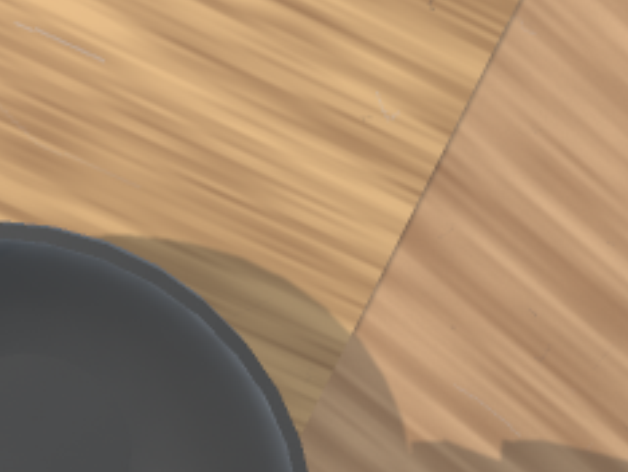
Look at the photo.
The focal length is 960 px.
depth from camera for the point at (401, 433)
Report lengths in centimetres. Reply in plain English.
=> Maybe 25.6 centimeters.
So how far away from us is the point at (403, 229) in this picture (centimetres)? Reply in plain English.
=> 24.4 centimeters or so.
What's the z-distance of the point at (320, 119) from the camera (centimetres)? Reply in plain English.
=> Estimated at 23.6 centimeters.
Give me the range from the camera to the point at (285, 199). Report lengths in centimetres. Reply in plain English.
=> Estimated at 23.9 centimeters.
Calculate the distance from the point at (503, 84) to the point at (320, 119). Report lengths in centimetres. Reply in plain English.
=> 4.6 centimeters
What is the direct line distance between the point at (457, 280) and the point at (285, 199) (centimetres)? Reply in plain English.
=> The distance is about 4.9 centimeters.
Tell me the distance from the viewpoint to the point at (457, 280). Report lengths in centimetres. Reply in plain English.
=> It's about 25.0 centimeters away.
